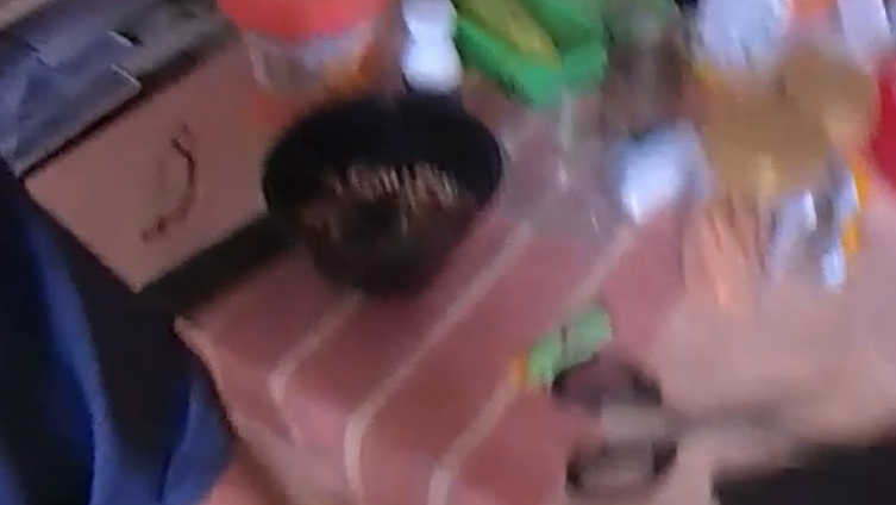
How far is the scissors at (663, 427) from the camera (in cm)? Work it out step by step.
Edge pixels: (566, 461), (787, 427)
Actual size parallel to the image plane ≈ 14.5 cm
Size in pixels = √((787 - 566)² + (461 - 427)²) = 224 px
Focal length ≈ 950 px
Depth = focal length · actual size / size in pixels = 950 · 14.5 / 224 = 61.5 cm
